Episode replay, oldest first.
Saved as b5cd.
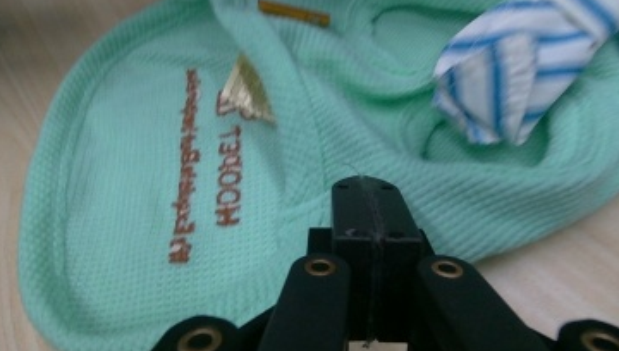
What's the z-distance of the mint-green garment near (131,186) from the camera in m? 0.154 m.
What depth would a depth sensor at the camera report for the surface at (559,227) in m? 0.101 m.
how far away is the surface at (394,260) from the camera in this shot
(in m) 0.075 m.
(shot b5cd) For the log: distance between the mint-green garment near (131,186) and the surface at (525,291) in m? 0.148 m.
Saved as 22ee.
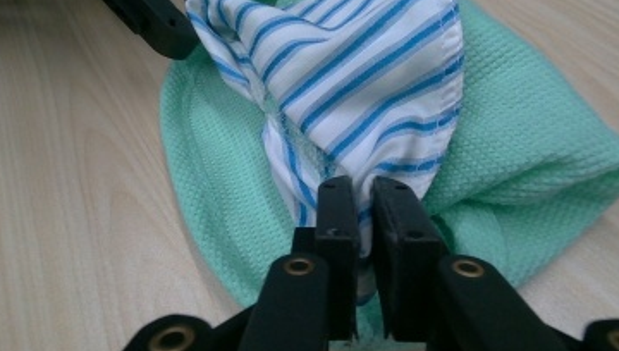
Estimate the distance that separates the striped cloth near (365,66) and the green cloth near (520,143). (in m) 0.053 m.
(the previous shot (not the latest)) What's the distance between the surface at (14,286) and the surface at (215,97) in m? 0.107 m.
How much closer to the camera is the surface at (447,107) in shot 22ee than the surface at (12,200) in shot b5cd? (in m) 0.063 m.
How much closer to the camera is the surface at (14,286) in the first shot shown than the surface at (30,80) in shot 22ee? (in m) 0.072 m.
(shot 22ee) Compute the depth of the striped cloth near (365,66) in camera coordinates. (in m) 0.111 m.
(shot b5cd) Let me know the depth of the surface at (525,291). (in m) 0.111 m.
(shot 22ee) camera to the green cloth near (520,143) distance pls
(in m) 0.112 m.
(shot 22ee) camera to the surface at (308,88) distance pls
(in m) 0.123 m.
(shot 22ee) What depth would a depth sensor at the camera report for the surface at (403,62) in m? 0.104 m.
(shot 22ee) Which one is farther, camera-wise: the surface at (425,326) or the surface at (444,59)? The surface at (444,59).
